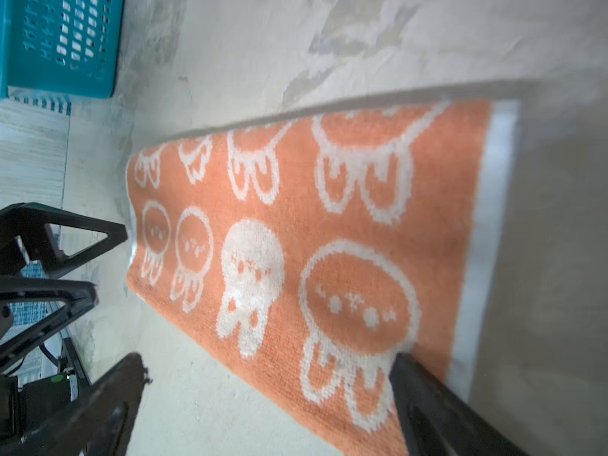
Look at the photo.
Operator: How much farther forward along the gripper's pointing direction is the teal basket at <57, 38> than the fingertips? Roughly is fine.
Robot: 28cm.
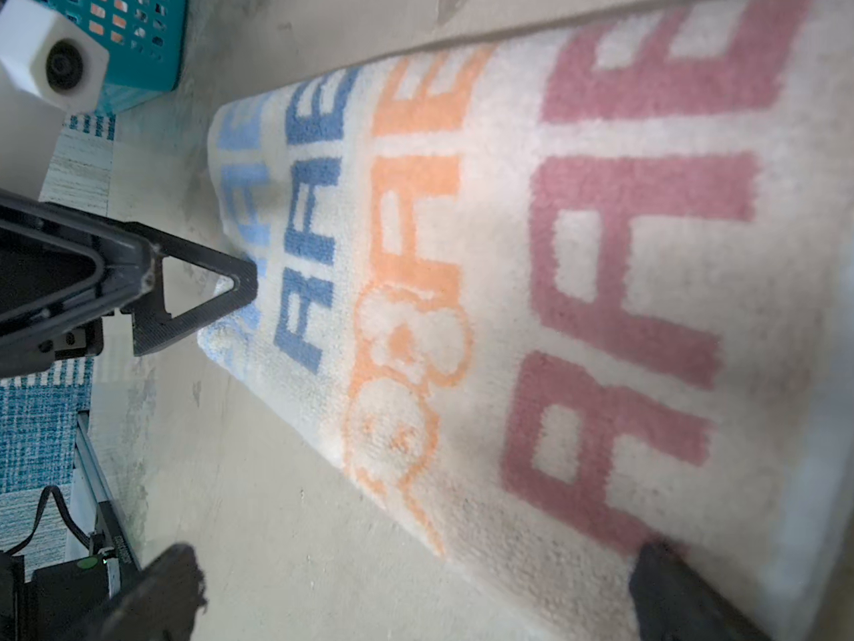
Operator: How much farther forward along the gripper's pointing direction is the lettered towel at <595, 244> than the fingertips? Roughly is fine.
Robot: 3cm.
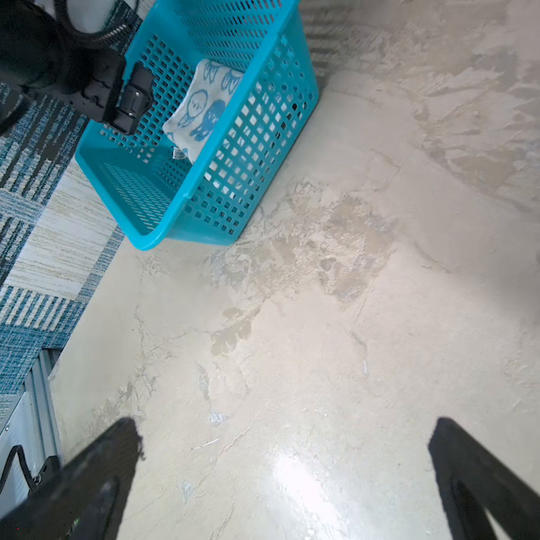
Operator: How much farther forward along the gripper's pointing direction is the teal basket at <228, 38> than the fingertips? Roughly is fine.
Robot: 42cm.
